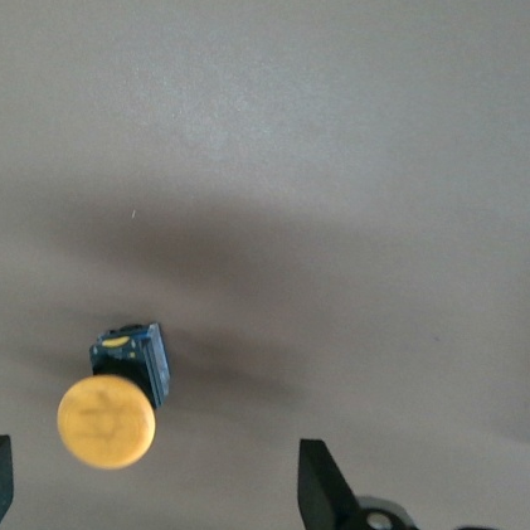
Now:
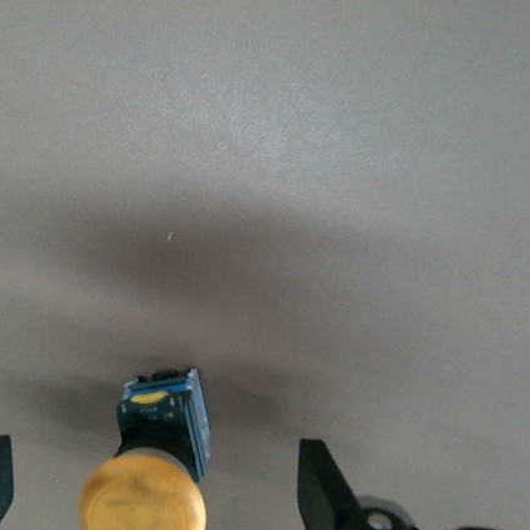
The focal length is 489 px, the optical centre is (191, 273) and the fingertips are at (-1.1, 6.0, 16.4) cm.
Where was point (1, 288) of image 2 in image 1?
out of view
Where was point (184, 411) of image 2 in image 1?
[143, 351]
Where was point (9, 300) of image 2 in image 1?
[2, 269]
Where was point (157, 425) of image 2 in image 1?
[121, 363]
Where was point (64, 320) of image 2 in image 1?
[49, 285]
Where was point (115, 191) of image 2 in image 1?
[88, 178]
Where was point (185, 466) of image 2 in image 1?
[141, 389]
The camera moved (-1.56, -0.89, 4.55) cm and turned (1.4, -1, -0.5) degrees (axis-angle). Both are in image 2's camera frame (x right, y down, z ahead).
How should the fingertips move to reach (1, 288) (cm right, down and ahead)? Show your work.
Match in image 1: out of view, so can't triangulate
Estimated depth ≈ 21.4 cm
Right of the camera = (x - centre x) * depth / focal length = (1 - 191) * 21.4 / 489 = -8.3 cm
Down from the camera = (y - centre y) * depth / focal length = (288 - 273) * 21.4 / 489 = 0.7 cm
From the fingertips = (right, down, depth) - fingertips = (-8.3, 0.7, 21.4) - (-1.1, 6.0, 16.4) = (-7.2, -5.3, 5.0) cm
Would closing now pinch that exact spot? no
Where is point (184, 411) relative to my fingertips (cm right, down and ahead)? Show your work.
Match in image 1: (143, 351)
Lens distortion: small
Without the rotation = (143, 351) rotated by (-1.4, 1, 0.5) degrees = (151, 363)
Disparity in y = 363 - 411 = -48 px
Pixels from centre = 363 - 273 = 90 px
Depth = (focal length * move down - pixels from centre * move ahead) / disparity = (489 * (-0.89) - 90 * 4.55) / (-48) = (-435.21 - 409.5) / (-48) = -844.71 / (-48) = 17.6 cm
Right of the camera = (x - centre x) * depth / focal length = (184 - 191) * 17.6 / 489 = -0.3 cm
Down from the camera = (y - centre y) * depth / focal length = (411 - 273) * 17.6 / 489 = 5.0 cm
From the fingertips = (right, down, depth) - fingertips = (-0.3, 5.0, 17.6) - (-1.1, 6.0, 16.4) = (0.8, -1.0, 1.2) cm
Would closing now pinch that exact spot? maybe
